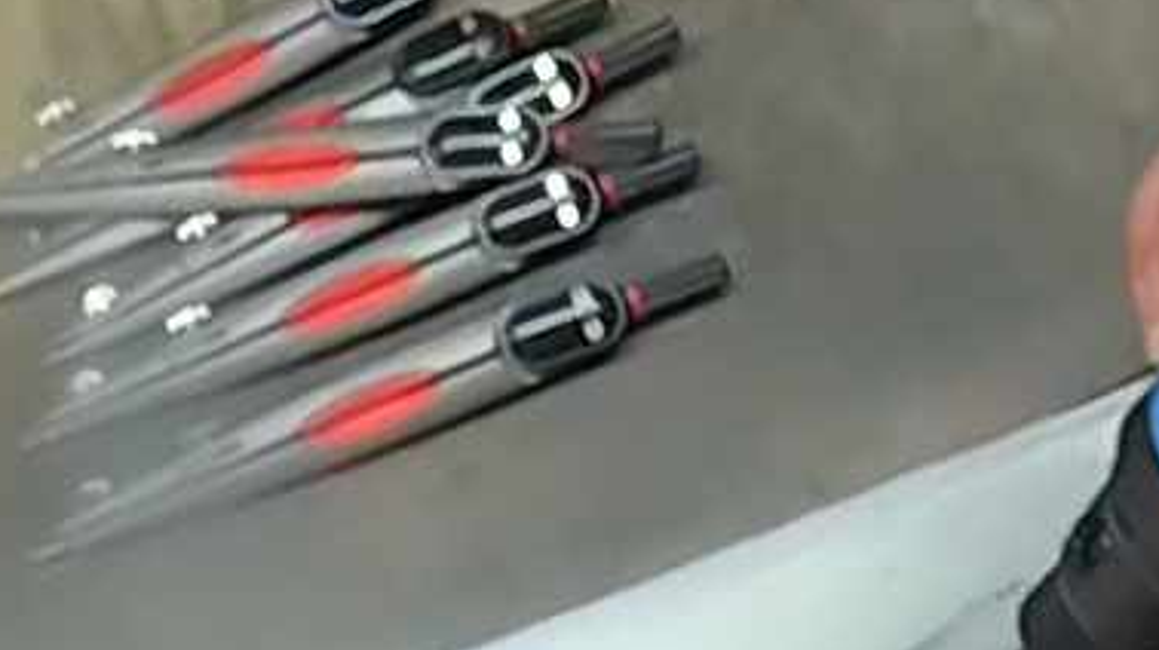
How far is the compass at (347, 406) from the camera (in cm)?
34.4
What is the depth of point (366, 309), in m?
0.34
